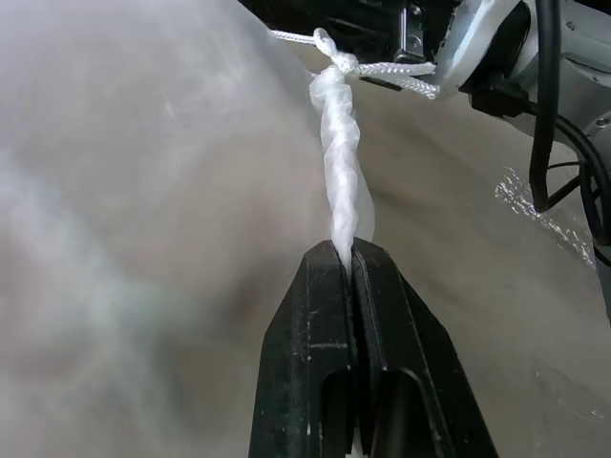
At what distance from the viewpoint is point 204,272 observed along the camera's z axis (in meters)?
0.090

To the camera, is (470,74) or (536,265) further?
(536,265)

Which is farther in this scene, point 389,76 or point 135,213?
point 389,76

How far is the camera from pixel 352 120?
110 millimetres

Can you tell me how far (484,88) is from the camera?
0.536 ft

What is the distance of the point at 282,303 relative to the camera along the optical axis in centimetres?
7.3

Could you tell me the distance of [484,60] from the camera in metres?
0.155

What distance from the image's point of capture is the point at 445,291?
17.5 cm

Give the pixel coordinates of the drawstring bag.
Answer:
[114,192]

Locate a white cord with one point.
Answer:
(381, 71)

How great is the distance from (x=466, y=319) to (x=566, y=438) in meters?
0.067

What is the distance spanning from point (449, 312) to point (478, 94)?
99 mm

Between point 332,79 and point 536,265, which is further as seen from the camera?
point 536,265

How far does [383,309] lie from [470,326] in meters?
0.126

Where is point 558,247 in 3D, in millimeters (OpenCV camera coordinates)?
(166, 11, 243)

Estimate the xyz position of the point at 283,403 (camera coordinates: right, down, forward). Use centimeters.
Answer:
(-0.3, 2.5, 5.5)

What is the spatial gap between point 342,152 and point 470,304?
11.7cm

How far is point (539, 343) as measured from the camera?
18.8cm

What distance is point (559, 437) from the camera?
0.163m
